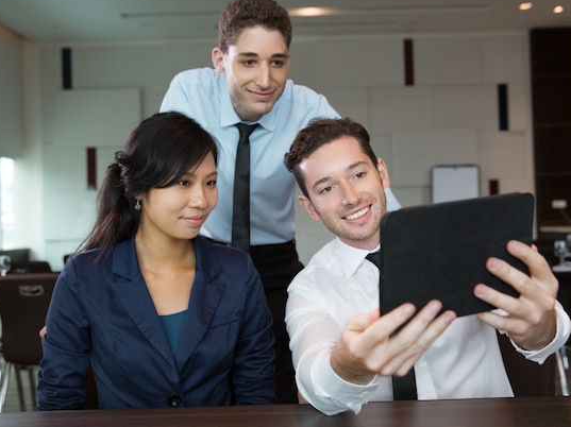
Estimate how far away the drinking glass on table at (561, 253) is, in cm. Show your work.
Edges: (557, 240), (563, 263)
Physical span ≈ 16.8 cm
Span in the image = √((563 − 557)² + (263 − 240)²) = 24 px
Focal length ≈ 620 px
Depth = focal length × physical span ÷ span in the image = 620 × 16.8 ÷ 24 = 434.0 cm
